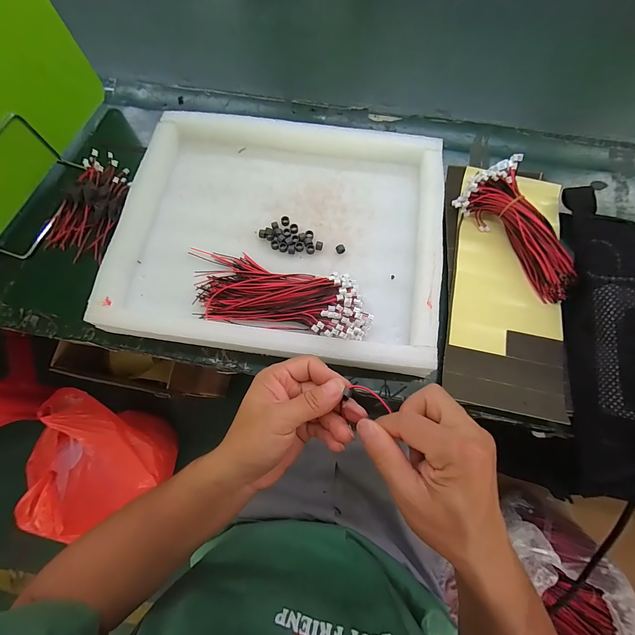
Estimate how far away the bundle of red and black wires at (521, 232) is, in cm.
36.7
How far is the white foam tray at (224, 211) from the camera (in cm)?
36.1
